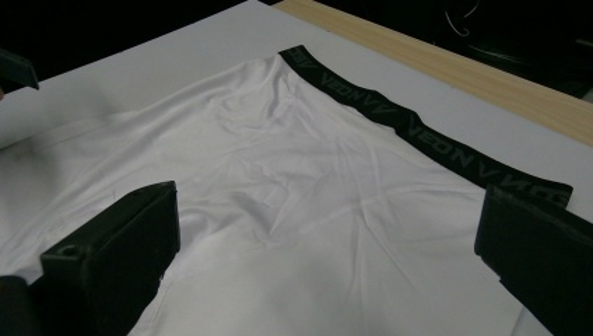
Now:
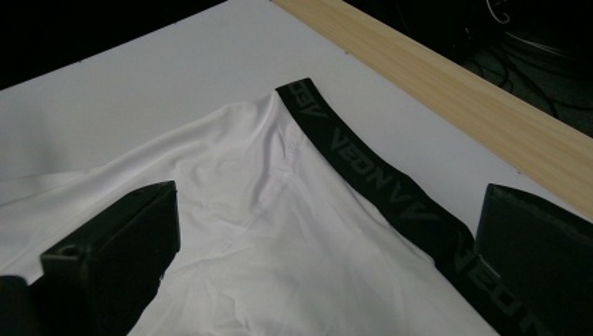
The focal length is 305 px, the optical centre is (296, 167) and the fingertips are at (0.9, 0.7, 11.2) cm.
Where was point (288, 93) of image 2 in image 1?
[288, 54]
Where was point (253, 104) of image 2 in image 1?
[263, 60]
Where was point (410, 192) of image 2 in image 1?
[377, 99]
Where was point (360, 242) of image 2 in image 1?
[345, 128]
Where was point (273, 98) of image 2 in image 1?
[277, 58]
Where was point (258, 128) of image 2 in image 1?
[267, 76]
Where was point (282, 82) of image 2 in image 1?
[283, 48]
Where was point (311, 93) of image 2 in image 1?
[304, 54]
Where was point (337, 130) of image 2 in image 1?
[325, 74]
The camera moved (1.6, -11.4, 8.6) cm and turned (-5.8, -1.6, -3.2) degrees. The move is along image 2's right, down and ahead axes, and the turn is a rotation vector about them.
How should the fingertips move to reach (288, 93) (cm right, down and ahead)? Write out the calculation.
Same point in image 1: (288, 54)
Lens distortion: small
Without the rotation = (288, 54) rotated by (5.8, 1.6, 3.2) degrees = (304, 17)
Disparity in y = 17 - 93 = -76 px
Pixels from centre = 17 - 167 = -150 px
Depth = (focal length * move down - pixels from centre * move ahead) / disparity = (305 * (-11.4) - (-150) * 8.6) / (-76) = (-3477 - (-1290)) / (-76) = -2187 / (-76) = 28.8 cm
Right of the camera = (x - centre x) * depth / focal length = (288 - 296) * 28.8 / 305 = -0.8 cm
Down from the camera = (y - centre y) * depth / focal length = (93 - 167) * 28.8 / 305 = -7.0 cm
From the fingertips = (right, down, depth) - fingertips = (-0.8, -7.0, 28.8) - (0.9, 0.7, 11.2) = (-1.7, -7.7, 17.6) cm
Between the fingers? no
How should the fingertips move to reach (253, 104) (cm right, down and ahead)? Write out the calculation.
Same point in image 1: (263, 60)
Lens distortion: small
Without the rotation = (263, 60) rotated by (5.8, 1.6, 3.2) degrees = (278, 23)
Disparity in y = 23 - 104 = -81 px
Pixels from centre = 23 - 167 = -144 px
Depth = (focal length * move down - pixels from centre * move ahead) / disparity = (305 * (-11.4) - (-144) * 8.6) / (-81) = (-3477 - (-1238.4)) / (-81) = -2238.6 / (-81) = 27.6 cm
Right of the camera = (x - centre x) * depth / focal length = (253 - 296) * 27.6 / 305 = -3.9 cm
Down from the camera = (y - centre y) * depth / focal length = (104 - 167) * 27.6 / 305 = -5.7 cm
From the fingertips = (right, down, depth) - fingertips = (-3.9, -5.7, 27.6) - (0.9, 0.7, 11.2) = (-4.8, -6.4, 16.4) cm
Between the fingers? no
